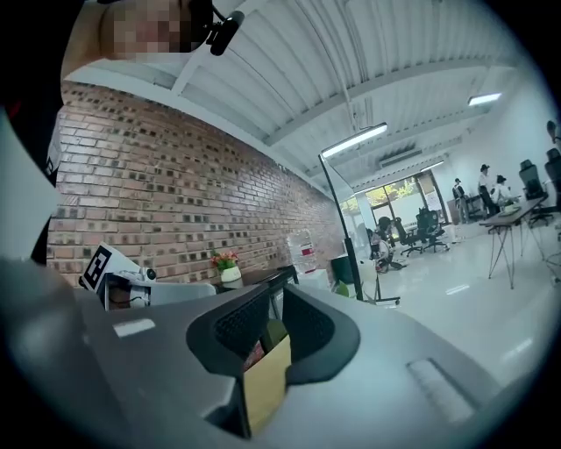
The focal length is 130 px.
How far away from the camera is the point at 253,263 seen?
1.071m

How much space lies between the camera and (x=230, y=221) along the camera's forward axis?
39.47 inches

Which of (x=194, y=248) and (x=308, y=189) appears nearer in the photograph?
(x=194, y=248)

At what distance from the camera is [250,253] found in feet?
3.539

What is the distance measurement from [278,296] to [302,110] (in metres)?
2.237

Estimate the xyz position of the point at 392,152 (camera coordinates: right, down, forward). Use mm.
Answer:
(3175, -1902, 2794)

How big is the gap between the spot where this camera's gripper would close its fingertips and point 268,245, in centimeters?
120.4

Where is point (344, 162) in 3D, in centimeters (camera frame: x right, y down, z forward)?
(159.4, -139.1, 288.2)

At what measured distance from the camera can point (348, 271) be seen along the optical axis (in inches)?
98.98

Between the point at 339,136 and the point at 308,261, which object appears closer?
the point at 308,261

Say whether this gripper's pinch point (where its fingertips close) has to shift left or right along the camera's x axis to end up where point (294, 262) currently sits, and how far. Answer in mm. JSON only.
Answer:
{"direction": "right", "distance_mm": 155}

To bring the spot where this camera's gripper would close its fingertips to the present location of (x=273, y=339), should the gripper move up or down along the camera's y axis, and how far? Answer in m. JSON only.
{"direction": "down", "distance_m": 0.511}

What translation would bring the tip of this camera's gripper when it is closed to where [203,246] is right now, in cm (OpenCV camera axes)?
(-48.4, 12.4, 66.5)

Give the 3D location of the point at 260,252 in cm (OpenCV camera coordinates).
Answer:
(-17.5, 30.1, 118.1)

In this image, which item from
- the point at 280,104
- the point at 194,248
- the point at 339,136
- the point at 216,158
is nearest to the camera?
the point at 194,248

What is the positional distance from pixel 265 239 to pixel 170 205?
85.4 centimetres

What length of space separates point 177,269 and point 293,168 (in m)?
2.384

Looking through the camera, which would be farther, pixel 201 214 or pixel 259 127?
pixel 259 127

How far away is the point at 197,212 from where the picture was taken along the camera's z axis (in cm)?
79.7

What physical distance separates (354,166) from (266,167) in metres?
3.114

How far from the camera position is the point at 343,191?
39.12 inches

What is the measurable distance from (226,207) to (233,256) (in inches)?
16.42

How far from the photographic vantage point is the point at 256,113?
59.27 inches

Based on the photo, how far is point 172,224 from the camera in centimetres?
64.2

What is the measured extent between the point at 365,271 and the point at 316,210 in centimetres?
231.1

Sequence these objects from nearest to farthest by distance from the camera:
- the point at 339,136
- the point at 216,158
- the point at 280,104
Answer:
the point at 216,158
the point at 280,104
the point at 339,136

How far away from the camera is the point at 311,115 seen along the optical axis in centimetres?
154.0
